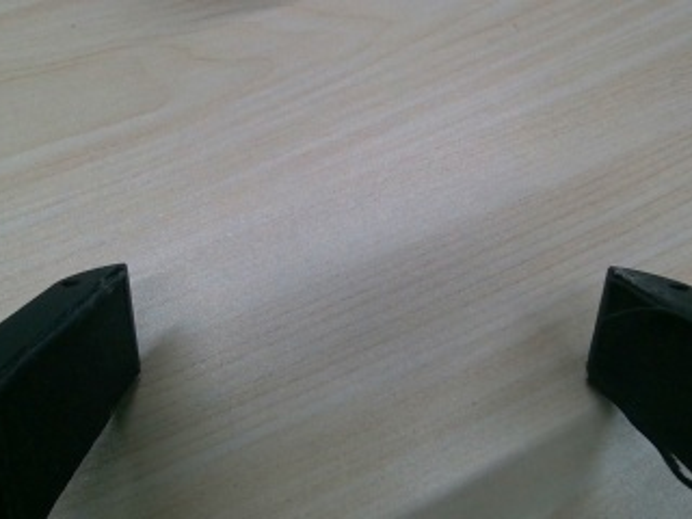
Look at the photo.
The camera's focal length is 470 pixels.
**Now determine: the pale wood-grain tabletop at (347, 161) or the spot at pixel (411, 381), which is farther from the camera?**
the pale wood-grain tabletop at (347, 161)

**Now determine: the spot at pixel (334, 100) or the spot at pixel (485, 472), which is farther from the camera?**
the spot at pixel (334, 100)

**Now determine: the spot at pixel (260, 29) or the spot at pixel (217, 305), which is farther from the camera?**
the spot at pixel (260, 29)

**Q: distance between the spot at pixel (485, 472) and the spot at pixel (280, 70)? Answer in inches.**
about 4.7 inches

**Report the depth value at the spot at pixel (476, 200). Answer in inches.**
about 4.9 inches

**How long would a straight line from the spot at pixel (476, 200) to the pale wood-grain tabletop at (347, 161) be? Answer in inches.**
about 1.4 inches

